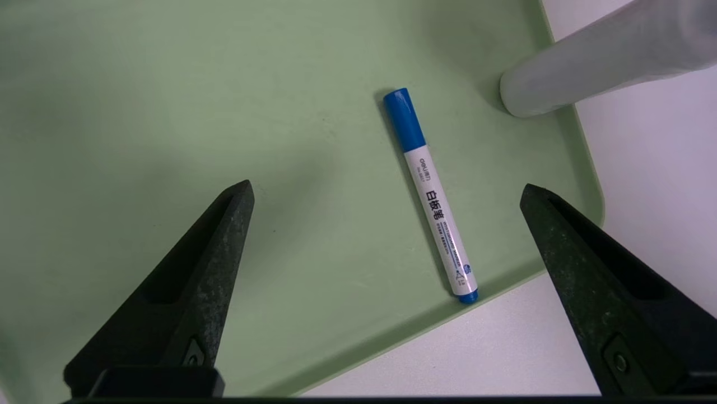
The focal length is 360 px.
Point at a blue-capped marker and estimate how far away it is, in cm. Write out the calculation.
Position in the image: (399, 107)
Endpoints: (393, 91), (470, 303)
Apparent span = sqrt((470 - 393)^2 + (303 - 91)^2) = 226 px
Real span: about 14.5 cm
Distance from the camera = focal length * real span / apparent span = 360 * 14.5 / 226 = 23.1 cm
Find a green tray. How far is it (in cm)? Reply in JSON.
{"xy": [172, 97], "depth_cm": 21.1}
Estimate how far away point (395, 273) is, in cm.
24.0
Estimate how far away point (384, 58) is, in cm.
23.6
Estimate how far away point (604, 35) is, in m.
0.166
